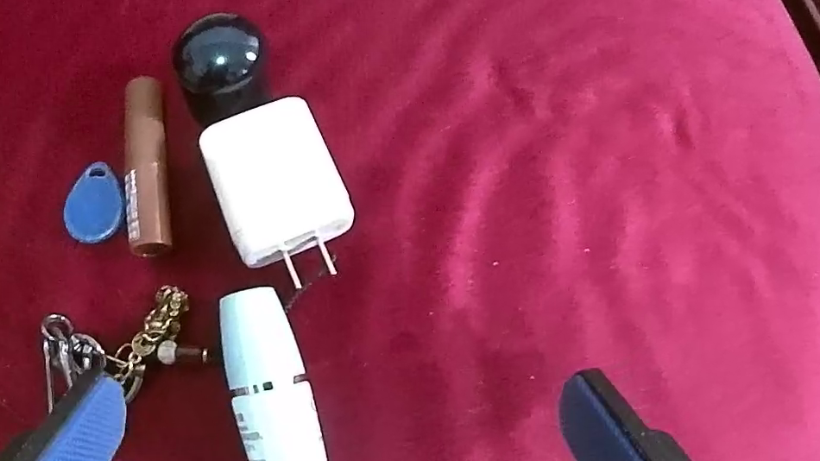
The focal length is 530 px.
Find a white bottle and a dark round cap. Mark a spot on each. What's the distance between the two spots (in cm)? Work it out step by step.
White bottle: pixel (279, 417), depth ≈ 16.0 cm
Dark round cap: pixel (218, 59), depth ≈ 18.7 cm
Offset across the image ≈ 12.5 cm
Depth offset = 18.7 − 16.0 = 2.7 cm
Total distance = √(offset across the image² + depth offset²) = √(12.5² + 2.7²) = 12.8 cm
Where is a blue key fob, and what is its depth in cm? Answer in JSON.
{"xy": [91, 205], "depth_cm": 19.8}
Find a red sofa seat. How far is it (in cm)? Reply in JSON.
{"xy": [529, 54], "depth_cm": 24.7}
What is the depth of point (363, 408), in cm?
18.6
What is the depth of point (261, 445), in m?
0.158
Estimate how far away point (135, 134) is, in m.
0.199
